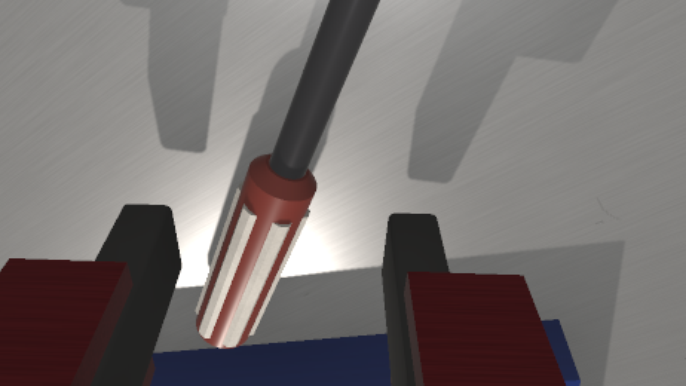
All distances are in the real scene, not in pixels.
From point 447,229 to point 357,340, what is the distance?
5.0 centimetres

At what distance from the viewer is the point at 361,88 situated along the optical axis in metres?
0.11

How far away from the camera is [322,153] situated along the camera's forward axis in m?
0.12

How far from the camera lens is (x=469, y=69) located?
0.11 metres

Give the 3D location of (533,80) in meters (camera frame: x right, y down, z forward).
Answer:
(0.040, -0.023, 0.112)

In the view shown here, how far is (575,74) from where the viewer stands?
0.11 metres

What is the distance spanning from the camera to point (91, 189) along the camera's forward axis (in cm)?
13.4

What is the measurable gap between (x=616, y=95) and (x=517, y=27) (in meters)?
0.03

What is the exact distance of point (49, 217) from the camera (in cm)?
14.1

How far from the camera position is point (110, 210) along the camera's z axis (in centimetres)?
13.8

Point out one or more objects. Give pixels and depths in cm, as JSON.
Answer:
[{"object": "screwdriver", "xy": [285, 174], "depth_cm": 11.3}]

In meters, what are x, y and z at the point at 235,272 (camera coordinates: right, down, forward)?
(-0.026, 0.019, 0.127)

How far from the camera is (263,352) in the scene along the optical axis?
0.17 m
